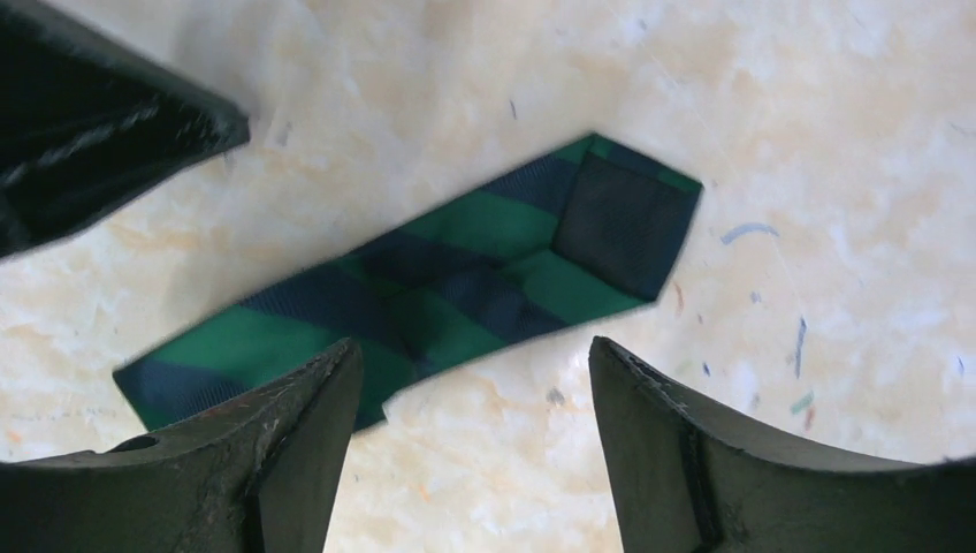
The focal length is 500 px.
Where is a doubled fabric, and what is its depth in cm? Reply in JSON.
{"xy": [543, 254], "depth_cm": 19.3}
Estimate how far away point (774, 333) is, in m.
0.20
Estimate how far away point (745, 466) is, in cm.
6.4
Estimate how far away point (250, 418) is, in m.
0.08
